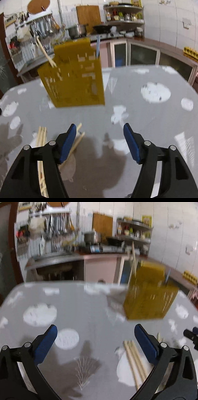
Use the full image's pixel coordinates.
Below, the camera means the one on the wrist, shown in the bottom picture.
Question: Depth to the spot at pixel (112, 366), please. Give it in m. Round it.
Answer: 0.17

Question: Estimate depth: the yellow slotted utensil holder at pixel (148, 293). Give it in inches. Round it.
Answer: 8

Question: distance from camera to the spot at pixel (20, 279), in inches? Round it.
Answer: 40

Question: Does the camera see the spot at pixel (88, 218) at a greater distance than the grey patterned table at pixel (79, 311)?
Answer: Yes

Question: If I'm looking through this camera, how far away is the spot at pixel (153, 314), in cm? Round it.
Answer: 27

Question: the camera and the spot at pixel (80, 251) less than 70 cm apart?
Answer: No

